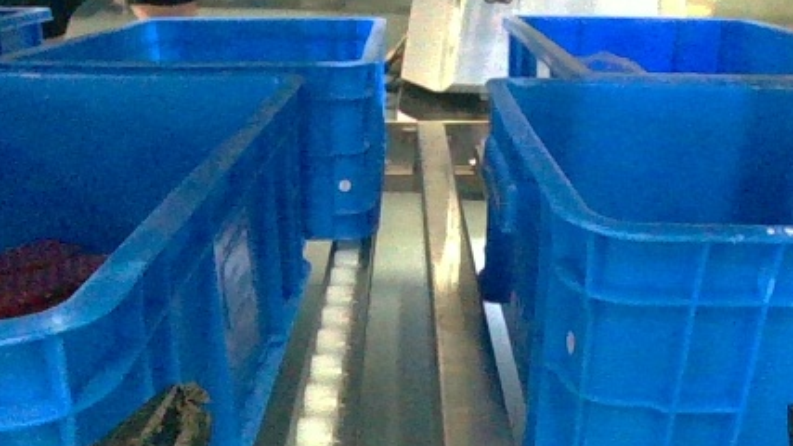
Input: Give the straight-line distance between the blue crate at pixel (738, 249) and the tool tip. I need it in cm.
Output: 19.4
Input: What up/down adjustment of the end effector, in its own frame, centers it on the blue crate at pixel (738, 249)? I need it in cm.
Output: down: 6.6
